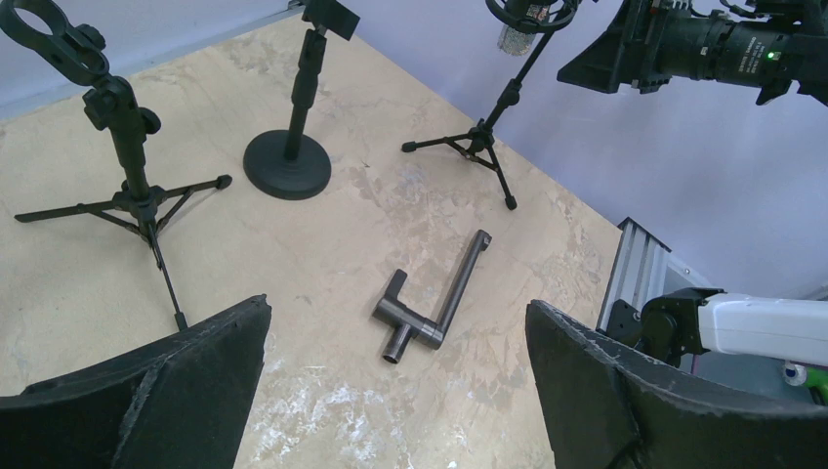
Is the microphone at column 513, row 36 left or right of the robot hand? Tell me briefly.
Right, as far as I can tell.
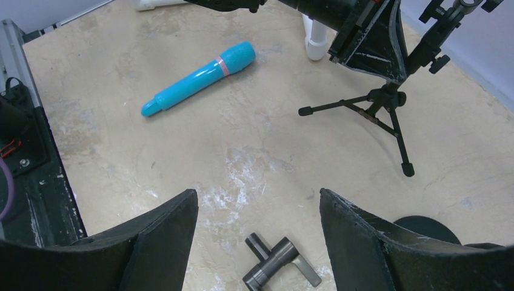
Is the blue microphone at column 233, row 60 left or right of the robot hand? Tell me briefly.
Left, as far as I can tell.
